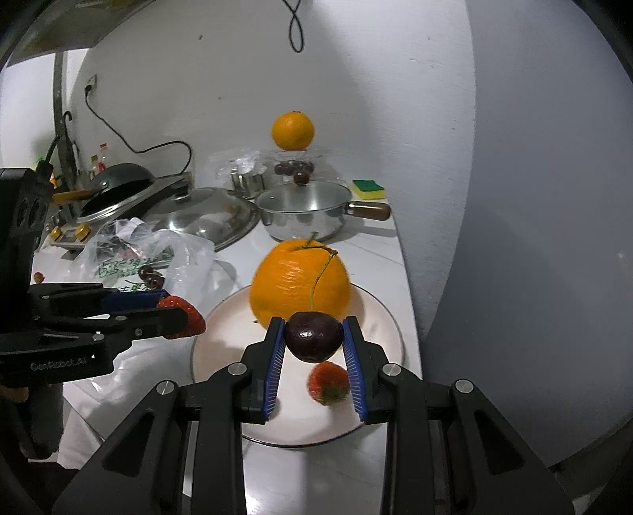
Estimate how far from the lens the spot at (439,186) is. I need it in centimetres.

It's roughly 60.4 cm from the lens.

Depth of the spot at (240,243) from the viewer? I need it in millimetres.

Approximately 424 mm.

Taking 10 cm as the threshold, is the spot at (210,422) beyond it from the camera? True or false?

False

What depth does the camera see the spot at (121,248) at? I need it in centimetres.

Roughly 35.5 cm.

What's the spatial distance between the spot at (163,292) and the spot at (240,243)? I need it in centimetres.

Just about 26.4 cm.

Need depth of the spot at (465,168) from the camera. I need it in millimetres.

About 555 mm.

